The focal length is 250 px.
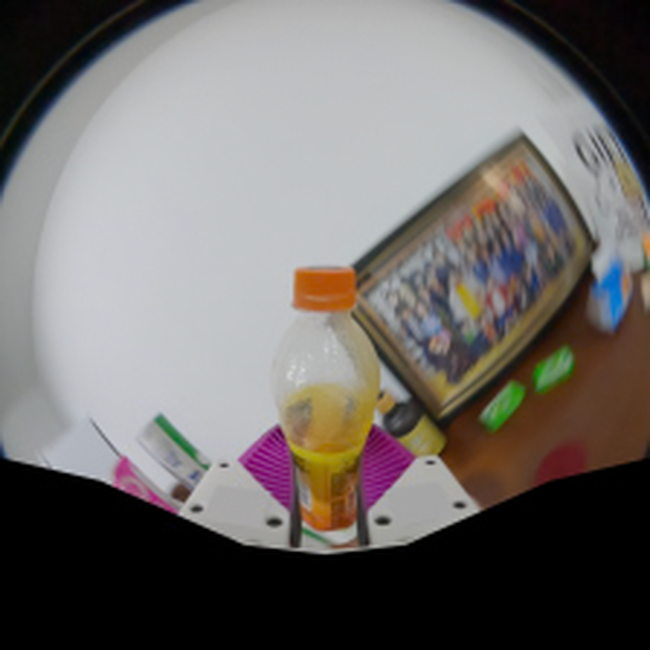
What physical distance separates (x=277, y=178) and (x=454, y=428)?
1.989 feet

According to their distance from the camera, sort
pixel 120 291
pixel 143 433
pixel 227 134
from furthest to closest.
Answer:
pixel 120 291
pixel 227 134
pixel 143 433

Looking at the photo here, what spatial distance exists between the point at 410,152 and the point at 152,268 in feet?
2.12

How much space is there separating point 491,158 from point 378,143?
237 mm

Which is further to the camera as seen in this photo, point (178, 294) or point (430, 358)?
point (178, 294)

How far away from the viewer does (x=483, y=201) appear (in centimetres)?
37.0

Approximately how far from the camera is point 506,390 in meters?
0.35

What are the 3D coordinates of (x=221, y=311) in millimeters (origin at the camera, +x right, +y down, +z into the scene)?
(-226, -25, 516)

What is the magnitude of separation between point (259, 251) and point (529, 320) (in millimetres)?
561

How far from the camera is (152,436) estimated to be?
0.28 metres

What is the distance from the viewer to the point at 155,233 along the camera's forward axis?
49.0 centimetres

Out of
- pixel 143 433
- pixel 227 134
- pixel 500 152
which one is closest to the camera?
pixel 143 433

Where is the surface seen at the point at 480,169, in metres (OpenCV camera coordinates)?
(0.293, -0.293, 0.345)

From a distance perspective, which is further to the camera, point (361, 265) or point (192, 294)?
point (192, 294)

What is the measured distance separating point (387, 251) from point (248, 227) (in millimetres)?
278

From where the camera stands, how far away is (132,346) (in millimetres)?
568

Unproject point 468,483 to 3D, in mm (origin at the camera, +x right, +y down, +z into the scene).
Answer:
(223, 250, 288)

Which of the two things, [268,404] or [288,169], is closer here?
[288,169]

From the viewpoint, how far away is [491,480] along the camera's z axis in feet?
0.84

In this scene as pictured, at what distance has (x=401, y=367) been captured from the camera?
0.44m

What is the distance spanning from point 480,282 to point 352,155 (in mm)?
345

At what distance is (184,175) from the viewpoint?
45.3 centimetres

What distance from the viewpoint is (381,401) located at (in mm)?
380
